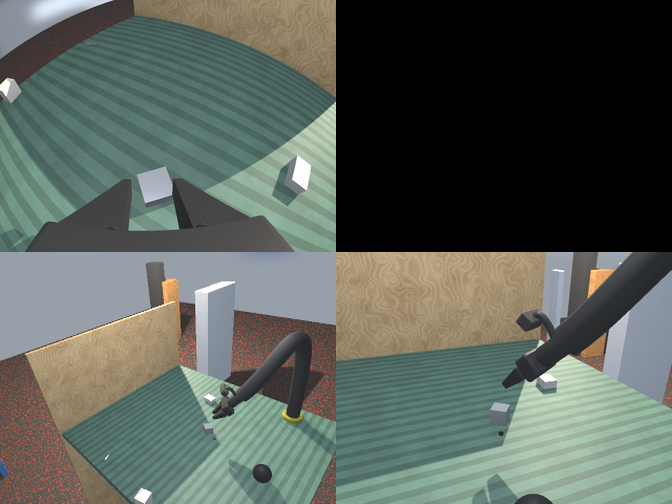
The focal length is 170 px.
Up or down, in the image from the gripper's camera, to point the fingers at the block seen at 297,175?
Down, in the image.
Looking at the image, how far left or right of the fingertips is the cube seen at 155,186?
Looks like 6 millimetres to the right.
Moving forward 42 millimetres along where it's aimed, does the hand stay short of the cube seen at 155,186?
yes
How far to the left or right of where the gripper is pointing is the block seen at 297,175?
237 millimetres to the right, roughly.
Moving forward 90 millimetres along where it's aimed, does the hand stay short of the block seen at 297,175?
no
